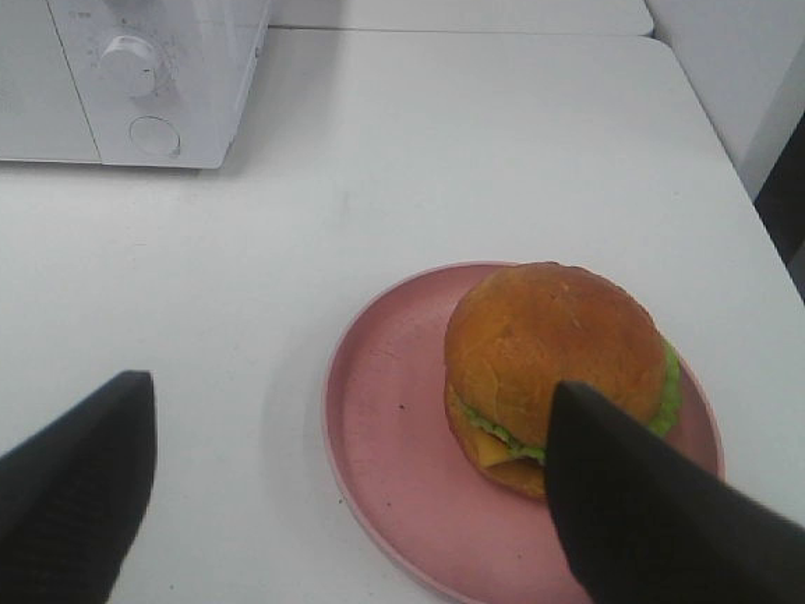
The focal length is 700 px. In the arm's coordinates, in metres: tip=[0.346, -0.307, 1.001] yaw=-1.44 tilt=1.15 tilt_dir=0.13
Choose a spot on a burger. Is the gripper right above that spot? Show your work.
Burger: pixel (554, 352)
Spot straight below the gripper: below the image
Gap right in the image ≈ 0.087 m
Gap up in the image ≈ 0.116 m
Image right, in the arm's axes = (cos(yaw), sin(yaw)) = (cos(-1.44), sin(-1.44)) = (0.130, -0.991)
Image up, in the arm's axes = (-sin(yaw), cos(yaw)) = (0.991, 0.130)
Move = gap right × image right + gap up × image up = 0.087 × (0.130, -0.991) + 0.116 × (0.991, 0.130) = (0.126, -0.071) m
Target = tip + move = (0.346, -0.307) + (0.126, -0.071) = (0.472, -0.378) m
Distance to move = √(0.126² + (-0.071)²) = 0.145 m
Lined up (within 0.02 m)? 0.145 ≥ 0.02, so no
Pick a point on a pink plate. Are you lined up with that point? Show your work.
Pink plate: pixel (387, 437)
Spot straight below the gripper: below the image
Gap right in the image ≈ 0.019 m
Gap up in the image ≈ 0.132 m
Image right, in the arm's axes = (cos(yaw), sin(yaw)) = (cos(-1.44), sin(-1.44)) = (0.130, -0.991)
Image up, in the arm's axes = (-sin(yaw), cos(yaw)) = (0.991, 0.130)
Move = gap right × image right + gap up × image up = 0.019 × (0.130, -0.991) + 0.132 × (0.991, 0.130) = (0.133, -0.002) m
Target = tip + move = (0.346, -0.307) + (0.133, -0.002) = (0.479, -0.309) m
Distance to move = √(0.133² + (-0.002)²) = 0.133 m
Lined up (within 0.02 m)? 0.133 ≥ 0.02, so no
